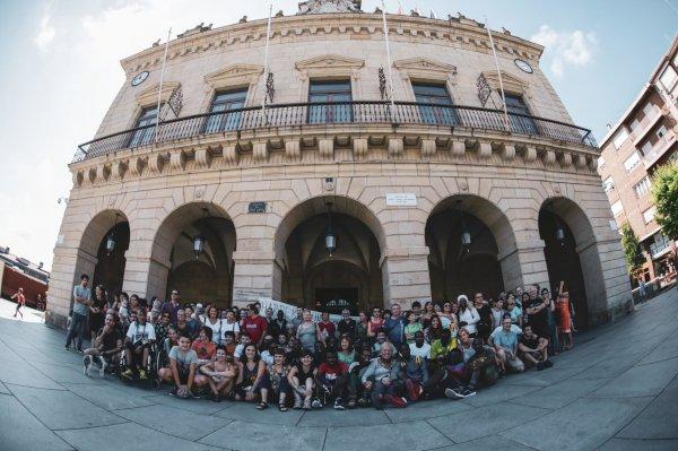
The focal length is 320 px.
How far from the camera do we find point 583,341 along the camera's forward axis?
832 centimetres

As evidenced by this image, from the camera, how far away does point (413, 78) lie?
13000 mm

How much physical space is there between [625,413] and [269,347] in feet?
17.1

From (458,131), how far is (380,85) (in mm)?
3480

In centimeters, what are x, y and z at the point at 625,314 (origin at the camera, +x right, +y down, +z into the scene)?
(927, 289, 1037)

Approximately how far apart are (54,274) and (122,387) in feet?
27.8

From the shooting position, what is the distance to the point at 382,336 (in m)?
6.17

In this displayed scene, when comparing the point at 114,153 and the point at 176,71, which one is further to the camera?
the point at 176,71

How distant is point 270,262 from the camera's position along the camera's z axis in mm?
9328

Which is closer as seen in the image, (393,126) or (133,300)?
(133,300)

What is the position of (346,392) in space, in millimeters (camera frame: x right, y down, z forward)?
(127, 2896, 5547)

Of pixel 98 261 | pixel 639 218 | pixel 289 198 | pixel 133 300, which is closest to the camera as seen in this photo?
pixel 133 300

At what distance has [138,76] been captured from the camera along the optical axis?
15070 mm

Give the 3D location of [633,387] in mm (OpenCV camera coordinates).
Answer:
(3516, 1930, 3826)

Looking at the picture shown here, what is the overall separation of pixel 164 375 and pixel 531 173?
12028 millimetres

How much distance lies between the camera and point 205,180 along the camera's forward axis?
34.6 feet

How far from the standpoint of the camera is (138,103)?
45.5 feet

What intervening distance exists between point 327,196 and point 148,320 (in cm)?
571

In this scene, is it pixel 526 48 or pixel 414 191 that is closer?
pixel 414 191

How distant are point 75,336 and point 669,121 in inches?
1536

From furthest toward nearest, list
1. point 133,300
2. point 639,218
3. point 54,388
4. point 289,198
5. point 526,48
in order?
1. point 639,218
2. point 526,48
3. point 289,198
4. point 133,300
5. point 54,388

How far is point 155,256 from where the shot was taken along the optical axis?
10258 millimetres

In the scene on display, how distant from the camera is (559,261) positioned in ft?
41.5
